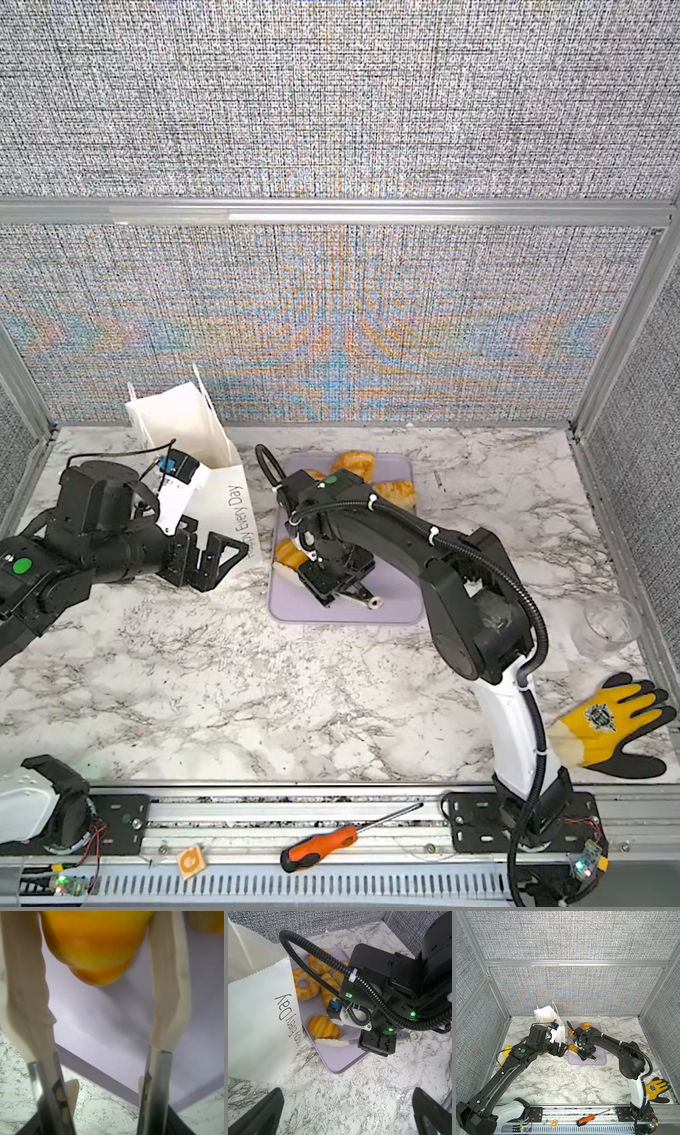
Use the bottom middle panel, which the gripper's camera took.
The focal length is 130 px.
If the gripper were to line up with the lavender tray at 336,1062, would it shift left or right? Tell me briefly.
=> Confirmed: left.
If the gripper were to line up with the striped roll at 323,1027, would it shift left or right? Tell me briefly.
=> Confirmed: left.
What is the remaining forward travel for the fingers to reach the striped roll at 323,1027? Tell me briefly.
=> It's 9.5 in.
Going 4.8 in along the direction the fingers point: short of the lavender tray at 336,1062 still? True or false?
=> True
